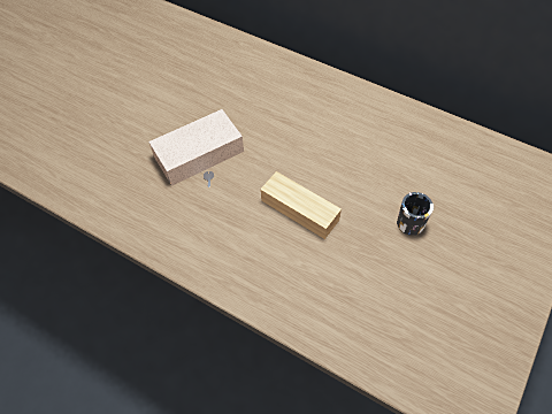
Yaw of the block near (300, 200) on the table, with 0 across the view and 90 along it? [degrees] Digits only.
36
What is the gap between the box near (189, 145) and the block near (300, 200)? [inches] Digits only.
4.4
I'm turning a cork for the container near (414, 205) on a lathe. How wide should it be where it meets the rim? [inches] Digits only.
1.9
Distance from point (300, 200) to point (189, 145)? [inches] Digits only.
10.4
